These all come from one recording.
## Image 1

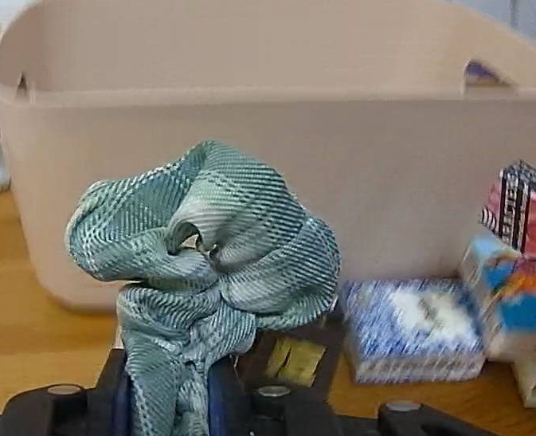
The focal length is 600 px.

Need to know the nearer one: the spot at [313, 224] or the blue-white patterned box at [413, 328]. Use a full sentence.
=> Between the spot at [313, 224] and the blue-white patterned box at [413, 328], the one closer to the camera is the spot at [313, 224].
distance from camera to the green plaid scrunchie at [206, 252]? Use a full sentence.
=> In this image, the depth of the green plaid scrunchie at [206, 252] is roughly 13.4 cm.
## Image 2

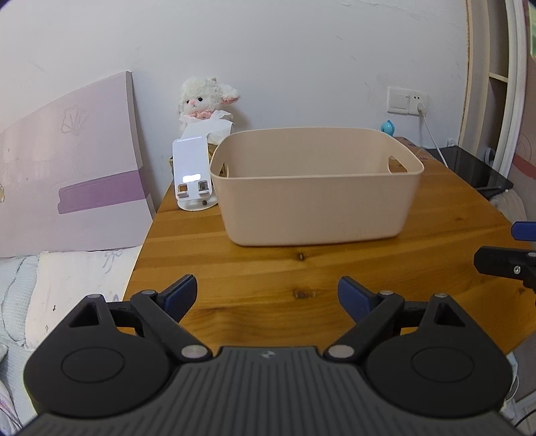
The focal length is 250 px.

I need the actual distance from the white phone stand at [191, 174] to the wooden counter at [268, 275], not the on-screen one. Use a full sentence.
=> From the white phone stand at [191, 174] to the wooden counter at [268, 275] it is 23.1 cm.
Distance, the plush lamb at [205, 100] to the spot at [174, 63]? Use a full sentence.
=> The distance from the plush lamb at [205, 100] to the spot at [174, 63] is 18.6 cm.
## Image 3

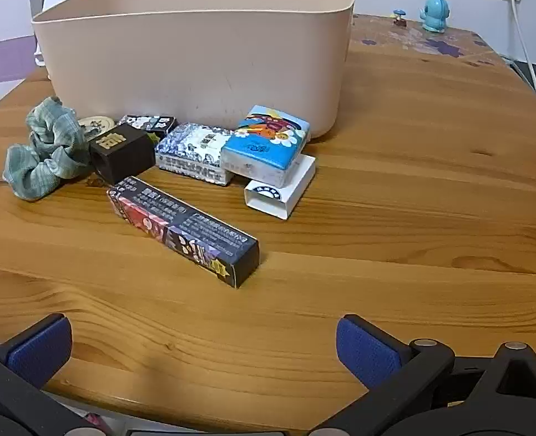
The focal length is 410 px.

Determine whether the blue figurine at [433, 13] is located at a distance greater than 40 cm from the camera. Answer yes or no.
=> Yes
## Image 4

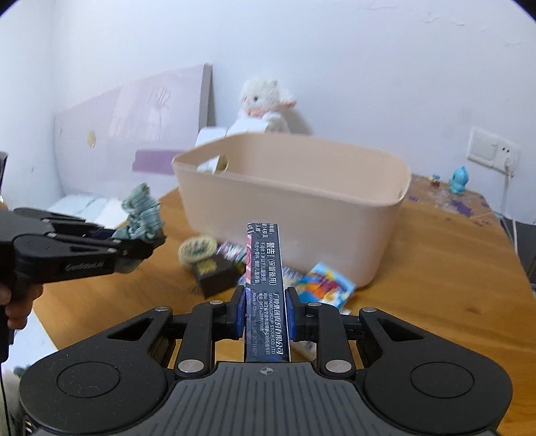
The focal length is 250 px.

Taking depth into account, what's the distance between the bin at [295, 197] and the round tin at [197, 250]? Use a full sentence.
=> The bin at [295, 197] and the round tin at [197, 250] are 15.4 cm apart.
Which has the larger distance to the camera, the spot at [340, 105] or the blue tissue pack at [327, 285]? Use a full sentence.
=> In this photo, of the spot at [340, 105] and the blue tissue pack at [327, 285], the more distant one is the spot at [340, 105].
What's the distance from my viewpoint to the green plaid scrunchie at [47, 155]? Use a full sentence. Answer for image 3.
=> From the look of it, the green plaid scrunchie at [47, 155] is 32.3 cm from the camera.
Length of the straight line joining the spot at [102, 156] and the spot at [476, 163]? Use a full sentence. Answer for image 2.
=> The distance from the spot at [102, 156] to the spot at [476, 163] is 128.2 cm.
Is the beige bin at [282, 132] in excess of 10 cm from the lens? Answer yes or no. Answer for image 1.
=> Yes
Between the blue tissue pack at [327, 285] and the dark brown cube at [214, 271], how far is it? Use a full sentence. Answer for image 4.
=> A string stretched from the dark brown cube at [214, 271] to the blue tissue pack at [327, 285] would measure 12.0 cm.
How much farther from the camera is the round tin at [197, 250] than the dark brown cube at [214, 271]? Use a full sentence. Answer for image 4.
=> Taking the dark brown cube at [214, 271] as the reference, the round tin at [197, 250] is farther away by 4.9 cm.
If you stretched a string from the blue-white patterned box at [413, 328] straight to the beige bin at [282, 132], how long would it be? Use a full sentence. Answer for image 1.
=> Going straight from the blue-white patterned box at [413, 328] to the beige bin at [282, 132] covers 10.9 cm.
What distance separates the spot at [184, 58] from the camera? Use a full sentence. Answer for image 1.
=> Relative to the camera, the spot at [184, 58] sits at a depth of 40.9 cm.
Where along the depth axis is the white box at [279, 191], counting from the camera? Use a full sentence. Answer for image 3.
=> Relative to the camera, the white box at [279, 191] sits at a depth of 28.8 cm.
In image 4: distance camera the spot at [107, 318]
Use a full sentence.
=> The spot at [107, 318] has a depth from the camera of 24.2 cm.
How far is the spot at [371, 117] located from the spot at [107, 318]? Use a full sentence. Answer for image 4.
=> The spot at [107, 318] lies at a distance from the spot at [371, 117] of about 71.3 cm.
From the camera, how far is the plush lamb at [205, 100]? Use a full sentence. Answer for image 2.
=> From where the picture was taken, the plush lamb at [205, 100] is about 56.3 cm away.
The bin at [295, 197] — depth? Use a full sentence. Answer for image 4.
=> The camera is separated from the bin at [295, 197] by 23.0 cm.
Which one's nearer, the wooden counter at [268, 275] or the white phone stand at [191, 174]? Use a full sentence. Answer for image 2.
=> Of the wooden counter at [268, 275] and the white phone stand at [191, 174], the camera is closer to the wooden counter.
